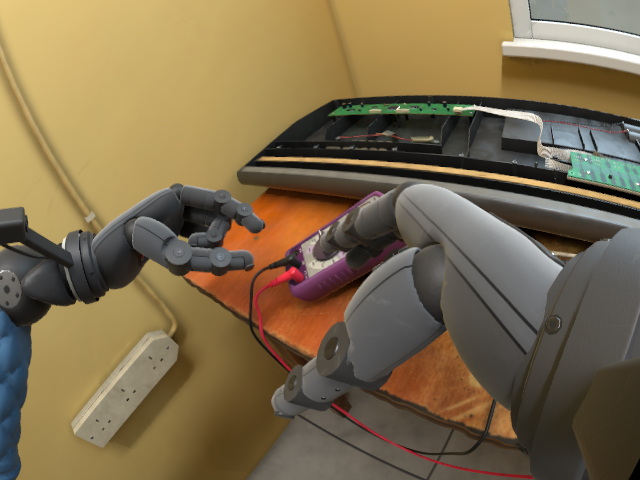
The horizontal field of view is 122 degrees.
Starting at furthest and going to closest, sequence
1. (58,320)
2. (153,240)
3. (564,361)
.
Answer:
1. (58,320)
2. (153,240)
3. (564,361)

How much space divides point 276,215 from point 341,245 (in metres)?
0.296

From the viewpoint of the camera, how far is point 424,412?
0.650ft

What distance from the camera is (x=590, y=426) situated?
0.059 feet

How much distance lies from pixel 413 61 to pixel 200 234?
73.0 cm

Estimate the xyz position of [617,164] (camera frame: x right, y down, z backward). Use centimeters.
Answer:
(37.8, -9.6, -24.0)

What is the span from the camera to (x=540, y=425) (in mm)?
36

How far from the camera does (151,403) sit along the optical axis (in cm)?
49.1

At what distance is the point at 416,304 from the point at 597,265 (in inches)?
2.00

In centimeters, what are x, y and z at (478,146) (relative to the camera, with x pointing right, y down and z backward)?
(26.4, -15.6, -43.9)

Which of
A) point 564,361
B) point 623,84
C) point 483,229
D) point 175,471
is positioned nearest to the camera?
point 564,361

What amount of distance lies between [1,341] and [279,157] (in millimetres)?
493

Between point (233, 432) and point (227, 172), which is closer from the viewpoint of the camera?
point (227, 172)

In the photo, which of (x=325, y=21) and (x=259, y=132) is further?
(x=325, y=21)

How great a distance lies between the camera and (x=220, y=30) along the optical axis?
46.2 cm

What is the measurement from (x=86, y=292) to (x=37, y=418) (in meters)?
0.415

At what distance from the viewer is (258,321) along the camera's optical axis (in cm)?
31.9

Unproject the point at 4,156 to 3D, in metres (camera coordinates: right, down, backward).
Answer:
(-0.429, -0.114, -0.236)

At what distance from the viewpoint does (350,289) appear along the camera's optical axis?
0.317 metres

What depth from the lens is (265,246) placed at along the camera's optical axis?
0.418 meters

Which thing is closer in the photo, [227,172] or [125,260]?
[125,260]

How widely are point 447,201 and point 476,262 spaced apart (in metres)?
0.036

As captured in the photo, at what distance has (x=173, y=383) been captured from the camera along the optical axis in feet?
1.749
